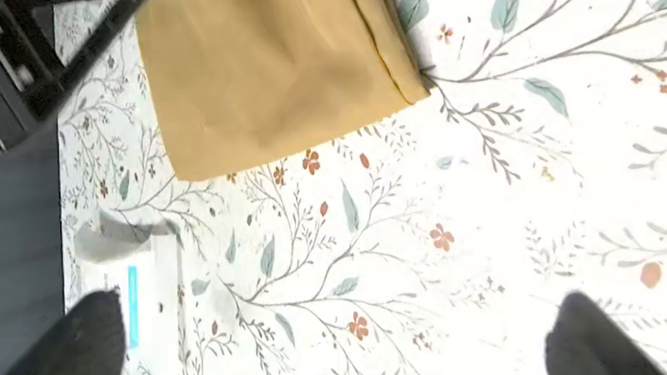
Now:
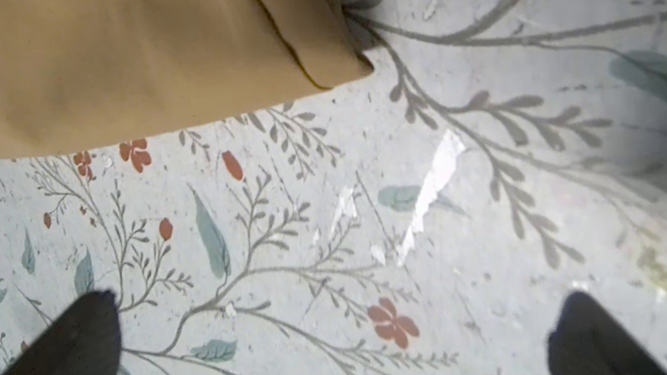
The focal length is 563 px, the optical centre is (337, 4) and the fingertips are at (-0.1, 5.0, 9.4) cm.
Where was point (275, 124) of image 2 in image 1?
[387, 133]
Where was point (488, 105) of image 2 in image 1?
[479, 109]
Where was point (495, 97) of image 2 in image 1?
[481, 105]
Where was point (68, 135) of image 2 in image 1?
[283, 142]
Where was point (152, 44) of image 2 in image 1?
[334, 87]
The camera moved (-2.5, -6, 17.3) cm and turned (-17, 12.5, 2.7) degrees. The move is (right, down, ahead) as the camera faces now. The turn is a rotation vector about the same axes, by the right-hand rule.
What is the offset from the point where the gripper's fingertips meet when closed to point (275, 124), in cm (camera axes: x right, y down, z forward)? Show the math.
Match in image 1: (387, 133)
Lens distortion: small
Corrected for the turn = (387, 133) rotated by (17, -12.5, -2.7) degrees = (265, -36)
Shift in y = -36 - 124 = -160 px
Pixels from centre = -36 - 4 = -40 px
Depth = (focal length * move down - pixels from centre * move ahead) / shift = (563 * (-6) - (-40) * 17.3) / (-160) = (-3378 - (-692)) / (-160) = -2686 / (-160) = 16.8 cm
Right of the camera ≈ -1.8 cm
Down from the camera ≈ 3.4 cm
Offset = (right, down, depth) - fingertips = (-1.8, 3.4, 16.8) - (-0.1, 5.0, 9.4) = (-1.7, -1.6, 7.4) cm
If I closed now, would that point be between the fingertips? no
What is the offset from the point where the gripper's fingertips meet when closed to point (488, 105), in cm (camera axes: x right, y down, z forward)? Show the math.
Match in image 1: (479, 109)
Lens distortion: small
Corrected for the turn = (479, 109) rotated by (17, -12.5, -2.7) degrees = (352, -64)
Shift in y = -64 - 105 = -169 px
Pixels from centre = -64 - 4 = -68 px
Depth = (focal length * move down - pixels from centre * move ahead) / shift = (563 * (-6) - (-68) * 17.3) / (-169) = (-3378 - (-1176.4)) / (-169) = -2201.6 / (-169) = 13.0 cm
Right of the camera = (x - centre x) * depth / focal length = (488 - 337) * 13.0 / 563 = 3.5 cm
Down from the camera = (y - centre y) * depth / focal length = (105 - 4) * 13.0 / 563 = 2.3 cm
Offset = (right, down, depth) - fingertips = (3.5, 2.3, 13.0) - (-0.1, 5.0, 9.4) = (3.6, -2.7, 3.6) cm
If I closed now, would that point be between the fingertips? no
